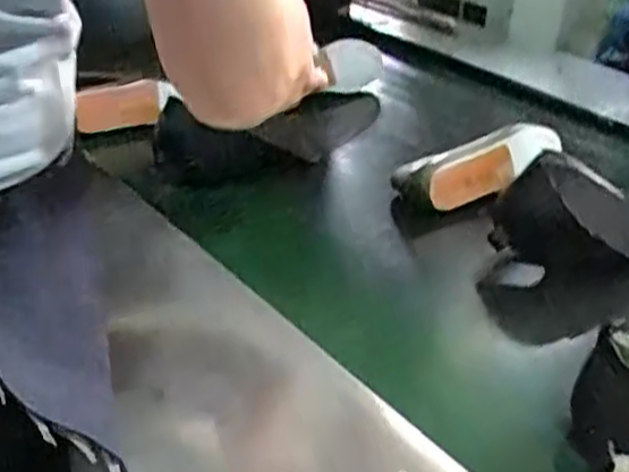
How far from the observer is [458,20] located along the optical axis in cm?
191.2

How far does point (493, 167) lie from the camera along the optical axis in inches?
42.56

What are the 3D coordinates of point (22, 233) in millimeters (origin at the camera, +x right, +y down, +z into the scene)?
(-182, -2, 502)

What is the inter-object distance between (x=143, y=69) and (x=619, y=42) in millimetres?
1291

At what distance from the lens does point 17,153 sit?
1.597 ft

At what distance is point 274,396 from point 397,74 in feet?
2.352

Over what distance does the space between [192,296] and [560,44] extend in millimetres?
1292

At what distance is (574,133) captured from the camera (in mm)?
1184

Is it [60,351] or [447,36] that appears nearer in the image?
[60,351]

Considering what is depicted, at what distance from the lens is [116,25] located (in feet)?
2.386

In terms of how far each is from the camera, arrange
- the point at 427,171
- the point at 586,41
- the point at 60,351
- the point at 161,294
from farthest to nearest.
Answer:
the point at 586,41, the point at 427,171, the point at 161,294, the point at 60,351

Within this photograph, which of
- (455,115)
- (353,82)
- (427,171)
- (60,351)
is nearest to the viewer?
(60,351)

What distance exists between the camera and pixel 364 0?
229.3 centimetres

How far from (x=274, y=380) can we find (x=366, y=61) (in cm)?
72.2

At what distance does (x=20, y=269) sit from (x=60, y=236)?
34mm

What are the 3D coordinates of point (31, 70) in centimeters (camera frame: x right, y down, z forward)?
(-16.4, -9.6, 46.8)

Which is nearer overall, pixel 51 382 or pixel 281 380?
pixel 51 382

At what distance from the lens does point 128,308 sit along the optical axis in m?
0.816

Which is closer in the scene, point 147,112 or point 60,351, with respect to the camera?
point 60,351

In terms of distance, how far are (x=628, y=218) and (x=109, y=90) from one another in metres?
0.660

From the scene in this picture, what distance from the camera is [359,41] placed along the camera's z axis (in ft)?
4.533

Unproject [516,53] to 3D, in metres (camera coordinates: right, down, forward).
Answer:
(0.449, -0.405, 1.844)

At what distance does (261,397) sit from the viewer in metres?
0.857
